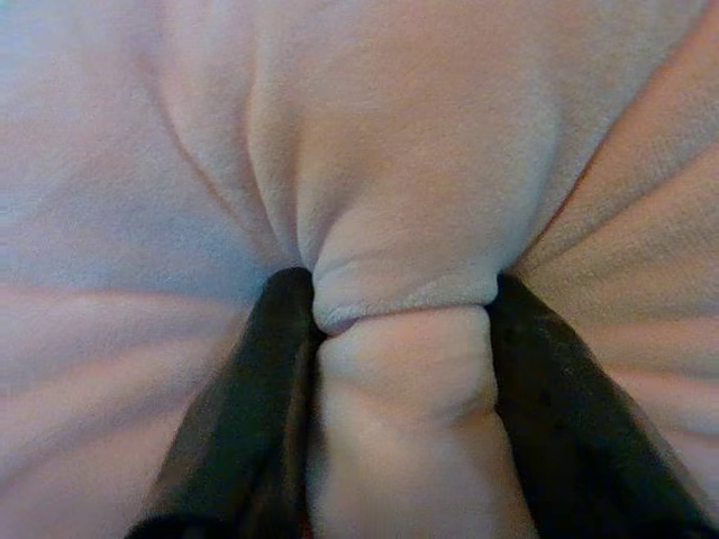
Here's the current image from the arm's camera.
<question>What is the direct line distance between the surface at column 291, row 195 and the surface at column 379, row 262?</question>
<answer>1.8 centimetres</answer>
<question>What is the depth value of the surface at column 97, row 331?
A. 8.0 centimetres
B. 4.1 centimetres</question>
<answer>A</answer>
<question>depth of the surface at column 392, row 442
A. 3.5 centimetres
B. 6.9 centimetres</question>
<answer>B</answer>
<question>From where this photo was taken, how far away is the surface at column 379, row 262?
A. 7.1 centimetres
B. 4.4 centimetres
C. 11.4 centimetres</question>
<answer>A</answer>
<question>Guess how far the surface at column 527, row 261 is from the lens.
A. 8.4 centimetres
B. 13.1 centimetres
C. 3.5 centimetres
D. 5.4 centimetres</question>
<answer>A</answer>
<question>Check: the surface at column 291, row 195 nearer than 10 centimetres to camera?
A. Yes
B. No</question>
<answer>A</answer>
